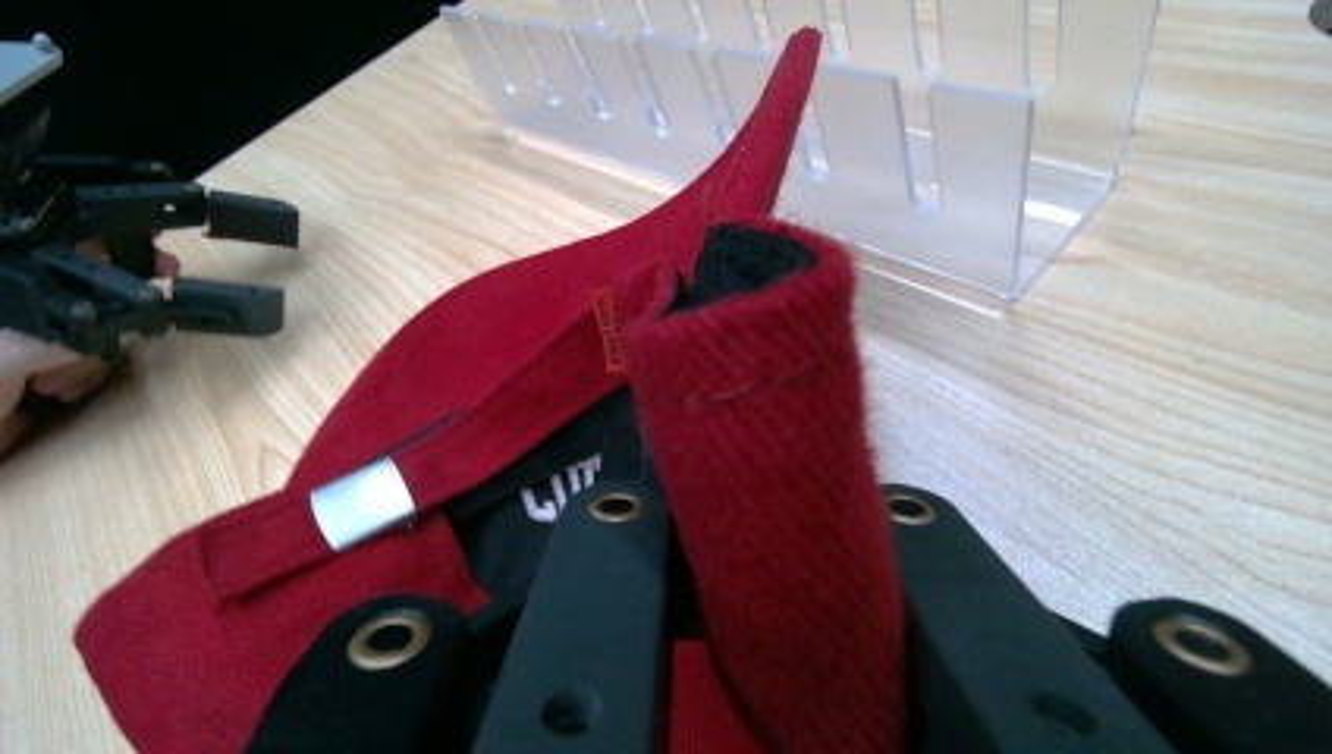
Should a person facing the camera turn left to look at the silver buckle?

no

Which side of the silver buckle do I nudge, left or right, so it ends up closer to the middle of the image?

left

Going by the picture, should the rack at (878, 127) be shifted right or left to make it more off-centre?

right

